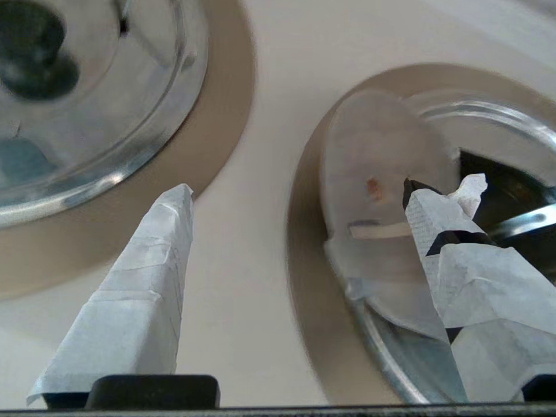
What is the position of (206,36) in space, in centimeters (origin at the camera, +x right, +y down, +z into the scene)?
(-4.8, -11.6, 24.9)

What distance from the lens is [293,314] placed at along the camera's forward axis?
0.659 ft

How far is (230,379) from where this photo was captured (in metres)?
0.177

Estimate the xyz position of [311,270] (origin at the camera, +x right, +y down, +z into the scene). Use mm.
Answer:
(19, 35, 210)

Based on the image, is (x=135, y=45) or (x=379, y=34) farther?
(x=379, y=34)

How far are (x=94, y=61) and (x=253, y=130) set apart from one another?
3.93 inches

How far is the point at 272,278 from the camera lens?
20.7cm

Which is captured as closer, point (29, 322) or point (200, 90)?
point (29, 322)

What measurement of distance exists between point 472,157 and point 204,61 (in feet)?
0.645

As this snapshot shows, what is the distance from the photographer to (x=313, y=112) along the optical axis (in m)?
0.255

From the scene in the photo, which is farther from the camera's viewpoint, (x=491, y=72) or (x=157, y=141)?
(x=491, y=72)

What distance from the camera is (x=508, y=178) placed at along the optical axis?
0.268 m

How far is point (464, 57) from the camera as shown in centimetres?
30.7

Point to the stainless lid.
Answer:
(380, 174)

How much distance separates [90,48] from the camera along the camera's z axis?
0.211 meters

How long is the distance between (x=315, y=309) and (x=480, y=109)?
0.200 metres

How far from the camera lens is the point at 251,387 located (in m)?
0.178

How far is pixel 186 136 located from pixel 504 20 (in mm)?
279

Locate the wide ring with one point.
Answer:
(306,244)
